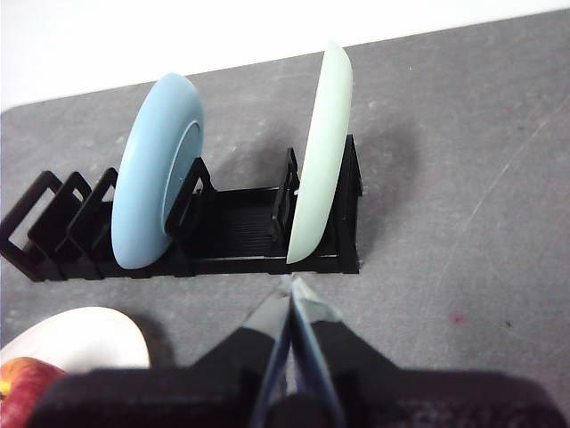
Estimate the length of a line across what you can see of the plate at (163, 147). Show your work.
Physical size ≈ 18.2 cm
Opposite edges: (124, 266), (186, 80)
Size in pixels = sqrt((186 - 124)^2 + (266 - 80)^2) = 196 px
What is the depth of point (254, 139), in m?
0.596
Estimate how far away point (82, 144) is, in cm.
71.9
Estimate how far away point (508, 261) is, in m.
0.355
